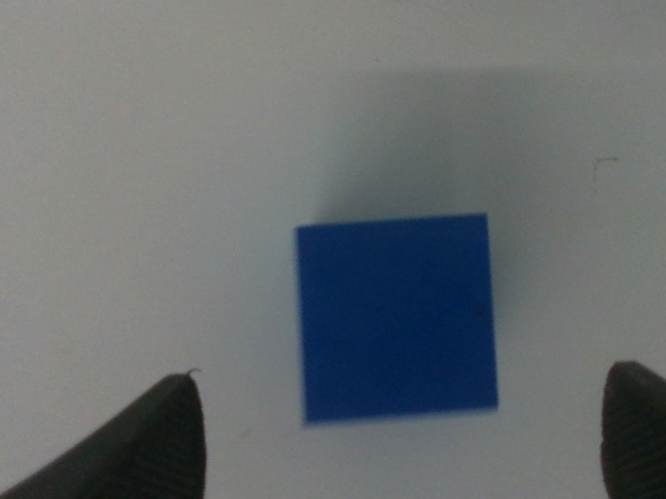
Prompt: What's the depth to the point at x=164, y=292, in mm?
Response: 220

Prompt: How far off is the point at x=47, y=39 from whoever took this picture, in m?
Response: 0.221

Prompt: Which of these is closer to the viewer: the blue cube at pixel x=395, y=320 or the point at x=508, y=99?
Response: blue cube at pixel x=395, y=320

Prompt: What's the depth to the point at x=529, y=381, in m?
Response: 0.217

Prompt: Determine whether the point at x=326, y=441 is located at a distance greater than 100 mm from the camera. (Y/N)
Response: Y

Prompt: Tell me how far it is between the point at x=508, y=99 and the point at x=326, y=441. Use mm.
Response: 130

